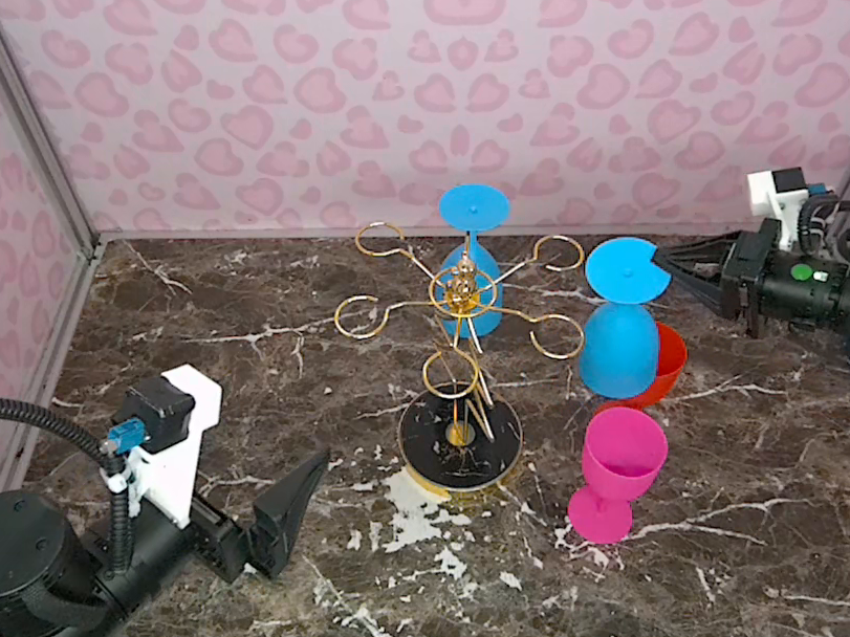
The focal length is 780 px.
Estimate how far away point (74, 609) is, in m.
0.409
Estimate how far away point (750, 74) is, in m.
1.062
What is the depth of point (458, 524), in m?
0.929
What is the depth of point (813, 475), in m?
0.964
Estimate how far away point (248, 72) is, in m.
1.051
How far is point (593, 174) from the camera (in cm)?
118.4
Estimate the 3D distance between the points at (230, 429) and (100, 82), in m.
0.501
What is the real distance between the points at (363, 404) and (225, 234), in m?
0.402
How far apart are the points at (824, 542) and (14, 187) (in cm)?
113.3
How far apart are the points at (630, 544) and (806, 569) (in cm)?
19.7
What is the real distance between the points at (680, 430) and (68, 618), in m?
0.794
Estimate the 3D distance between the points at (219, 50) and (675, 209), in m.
0.726
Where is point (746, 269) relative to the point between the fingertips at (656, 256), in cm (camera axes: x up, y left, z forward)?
-1.6, -4.4, -9.2
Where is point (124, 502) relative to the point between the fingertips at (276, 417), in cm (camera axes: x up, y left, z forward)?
-2.5, 5.6, -13.7
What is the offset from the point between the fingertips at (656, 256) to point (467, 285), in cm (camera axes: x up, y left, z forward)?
-2.6, 17.0, 3.9
